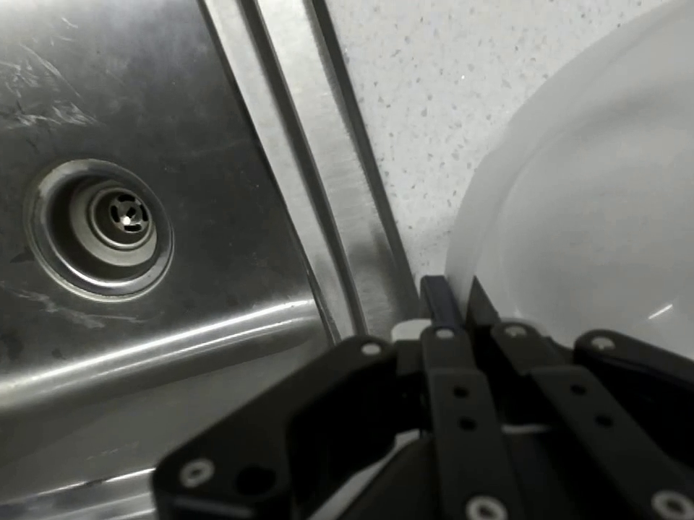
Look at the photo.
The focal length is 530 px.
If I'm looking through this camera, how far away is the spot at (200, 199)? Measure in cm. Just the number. 40.6
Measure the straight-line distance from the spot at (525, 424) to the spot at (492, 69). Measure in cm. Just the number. 18.4
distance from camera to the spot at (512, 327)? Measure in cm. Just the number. 13.1
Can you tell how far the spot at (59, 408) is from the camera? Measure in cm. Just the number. 43.9
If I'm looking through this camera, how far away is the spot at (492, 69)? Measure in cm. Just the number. 24.2
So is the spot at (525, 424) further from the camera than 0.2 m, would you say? no
